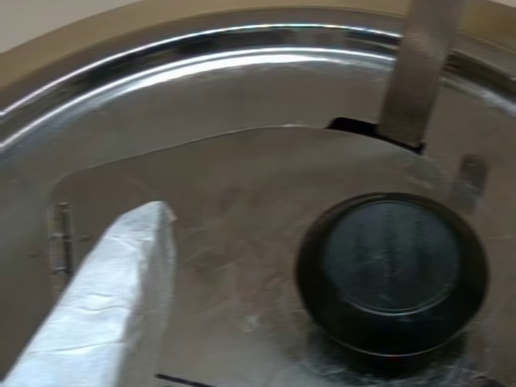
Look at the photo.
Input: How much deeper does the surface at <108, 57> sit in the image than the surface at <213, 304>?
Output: 7.1cm
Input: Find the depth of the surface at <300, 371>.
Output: 13.3cm
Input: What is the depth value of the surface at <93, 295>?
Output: 9.6cm
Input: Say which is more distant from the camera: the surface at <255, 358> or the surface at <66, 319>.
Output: The surface at <255, 358>
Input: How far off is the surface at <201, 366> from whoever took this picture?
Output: 13.5cm
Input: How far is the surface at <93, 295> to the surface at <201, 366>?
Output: 4.6cm
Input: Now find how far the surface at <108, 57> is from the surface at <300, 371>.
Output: 12.9cm
